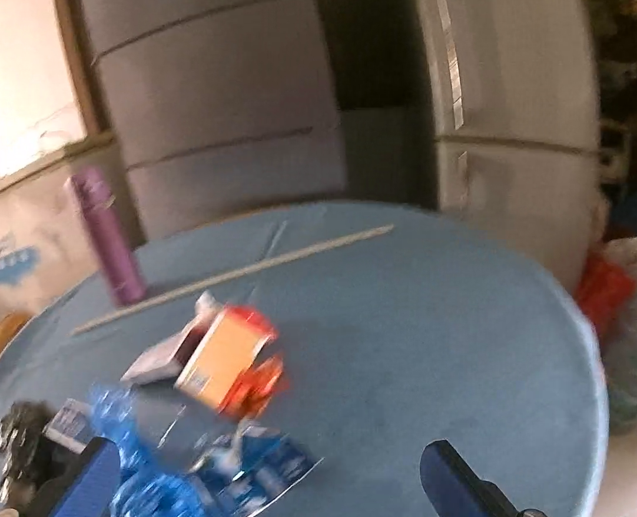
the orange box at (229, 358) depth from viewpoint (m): 0.301
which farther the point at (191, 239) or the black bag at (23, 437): point at (191, 239)
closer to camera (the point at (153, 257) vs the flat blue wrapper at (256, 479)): flat blue wrapper at (256, 479)
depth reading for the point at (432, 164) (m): 0.918
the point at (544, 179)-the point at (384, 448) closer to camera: point at (384, 448)
